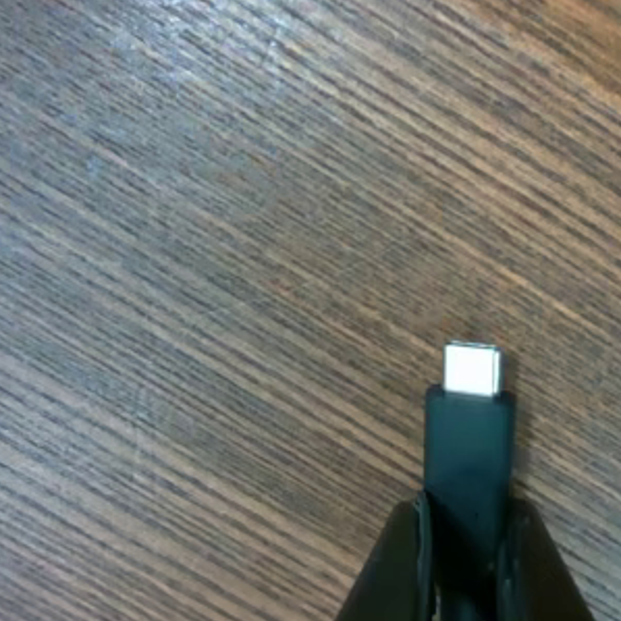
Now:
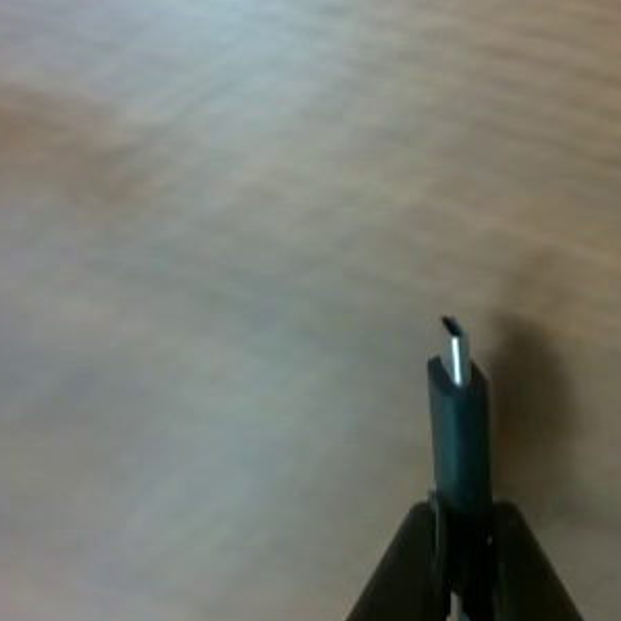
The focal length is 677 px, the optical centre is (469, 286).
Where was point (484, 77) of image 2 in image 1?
out of view
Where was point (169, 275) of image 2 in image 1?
out of view
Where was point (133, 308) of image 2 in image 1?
out of view
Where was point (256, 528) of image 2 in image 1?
out of view
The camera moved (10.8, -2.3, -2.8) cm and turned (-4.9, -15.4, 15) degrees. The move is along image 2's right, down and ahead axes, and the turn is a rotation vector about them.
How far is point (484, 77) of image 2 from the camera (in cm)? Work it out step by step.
In image 1: out of view, so can't triangulate
Depth ~ 8.9 cm
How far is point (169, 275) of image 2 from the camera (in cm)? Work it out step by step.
In image 1: out of view, so can't triangulate
Depth ~ 10.7 cm
